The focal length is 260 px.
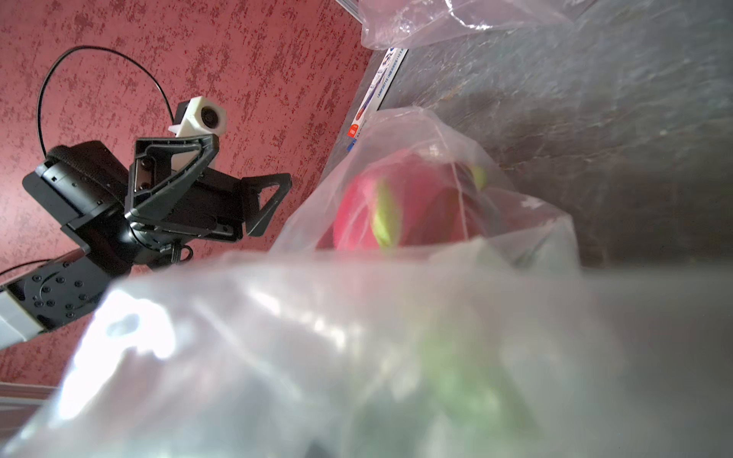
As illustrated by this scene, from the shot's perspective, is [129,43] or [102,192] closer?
[102,192]

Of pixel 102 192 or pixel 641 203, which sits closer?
pixel 641 203

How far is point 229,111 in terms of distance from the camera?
1.849 feet

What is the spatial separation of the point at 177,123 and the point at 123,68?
1.232 ft

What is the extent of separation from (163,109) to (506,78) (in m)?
0.615

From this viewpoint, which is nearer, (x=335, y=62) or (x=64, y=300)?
(x=64, y=300)

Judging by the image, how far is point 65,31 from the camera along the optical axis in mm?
445

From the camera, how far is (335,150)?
568mm

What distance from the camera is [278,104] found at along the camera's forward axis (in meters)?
0.599

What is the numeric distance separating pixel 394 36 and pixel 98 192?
0.331 m

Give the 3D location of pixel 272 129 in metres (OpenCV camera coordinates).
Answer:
(-0.211, -0.208, 0.605)

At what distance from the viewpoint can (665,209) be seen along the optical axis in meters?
0.108

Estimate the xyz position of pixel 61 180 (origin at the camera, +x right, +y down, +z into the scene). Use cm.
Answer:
(-28.6, -3.8, 24.4)

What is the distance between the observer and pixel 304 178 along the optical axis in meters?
0.659

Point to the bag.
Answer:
[278,337]

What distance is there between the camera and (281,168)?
633mm

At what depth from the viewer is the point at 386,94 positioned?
425 millimetres

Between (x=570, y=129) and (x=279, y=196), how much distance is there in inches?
9.62
